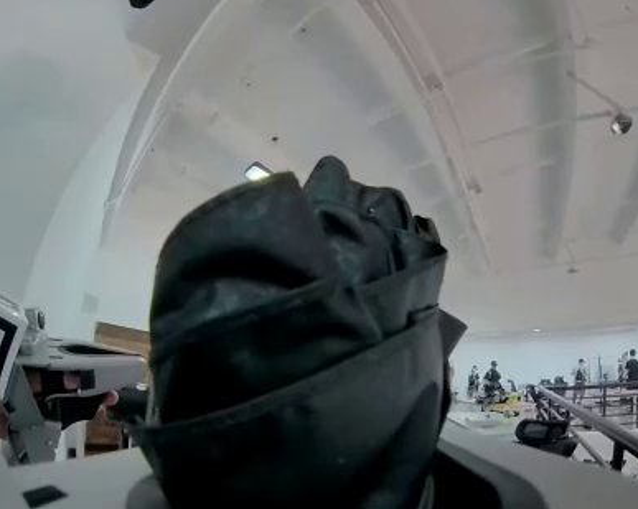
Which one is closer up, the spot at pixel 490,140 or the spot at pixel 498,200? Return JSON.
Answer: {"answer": "spot at pixel 490,140"}
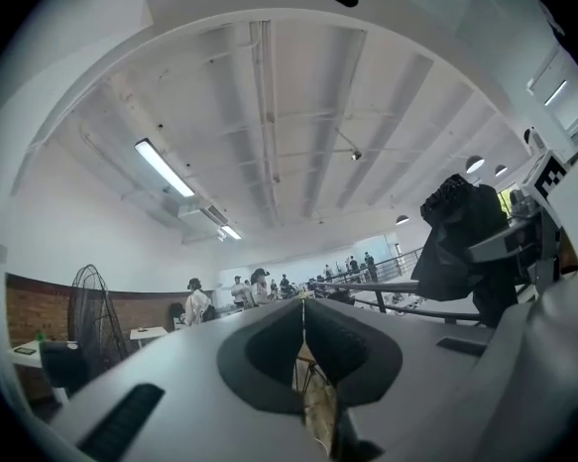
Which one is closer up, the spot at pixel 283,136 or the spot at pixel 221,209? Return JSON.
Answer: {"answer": "spot at pixel 283,136"}
